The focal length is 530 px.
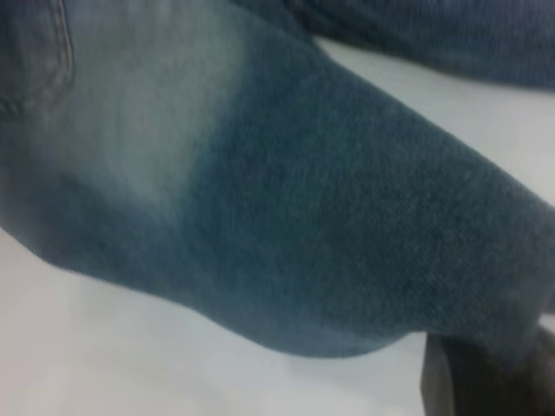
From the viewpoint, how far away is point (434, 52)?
10.47 inches

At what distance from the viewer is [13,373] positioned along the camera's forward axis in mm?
298

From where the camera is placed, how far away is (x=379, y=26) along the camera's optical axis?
0.872 ft

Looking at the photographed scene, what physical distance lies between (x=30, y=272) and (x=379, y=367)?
197 mm

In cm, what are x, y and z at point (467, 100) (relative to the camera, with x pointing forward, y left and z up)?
(26.7, -9.8, 5.6)

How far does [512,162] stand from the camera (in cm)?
26.6

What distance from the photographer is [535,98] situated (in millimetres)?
265

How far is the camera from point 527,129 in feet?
0.866

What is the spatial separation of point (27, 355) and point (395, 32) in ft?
0.860

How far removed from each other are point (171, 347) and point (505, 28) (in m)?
0.232

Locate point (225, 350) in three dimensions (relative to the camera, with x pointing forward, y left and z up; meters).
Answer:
(0.278, 0.025, -0.072)

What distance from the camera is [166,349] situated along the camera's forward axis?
0.281m

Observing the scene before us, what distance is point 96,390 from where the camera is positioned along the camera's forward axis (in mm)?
285

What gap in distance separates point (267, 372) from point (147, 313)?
2.84 inches

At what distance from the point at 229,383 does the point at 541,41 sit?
0.230 meters

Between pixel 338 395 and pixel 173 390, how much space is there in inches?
3.41

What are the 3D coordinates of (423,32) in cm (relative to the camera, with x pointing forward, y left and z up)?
(26.3, -7.4, 8.9)

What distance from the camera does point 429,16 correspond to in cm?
26.1
